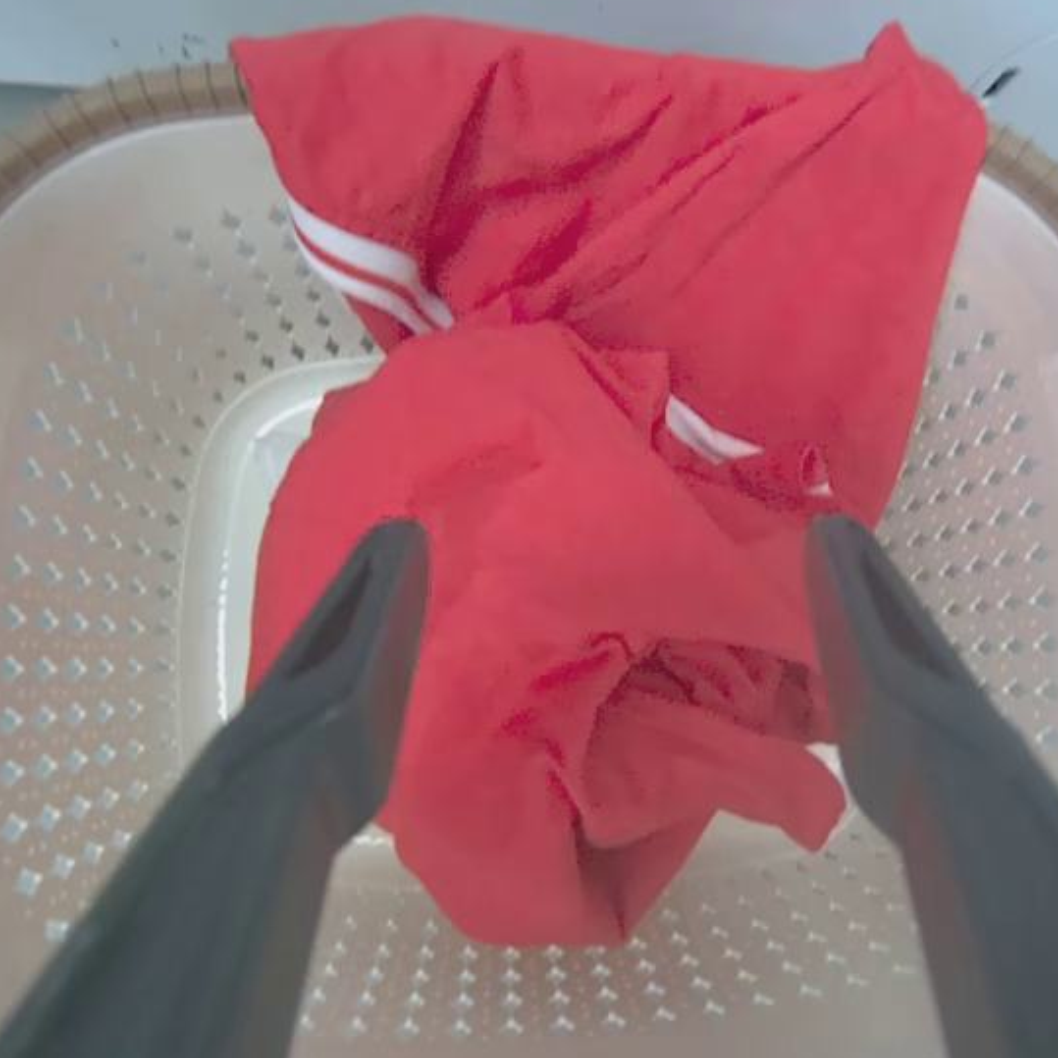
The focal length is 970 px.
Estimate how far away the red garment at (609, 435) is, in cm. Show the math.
Actual span ≈ 22.3 cm
Edge pixels: (609, 48), (609, 941)
Span in the image = 941 − 48 = 893 px
Depth = focal length × actual span / span in the image = 970 × 22.3 / 893 = 24.2 cm
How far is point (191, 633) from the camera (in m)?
0.32
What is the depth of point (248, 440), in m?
0.34
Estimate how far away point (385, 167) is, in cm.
23.3
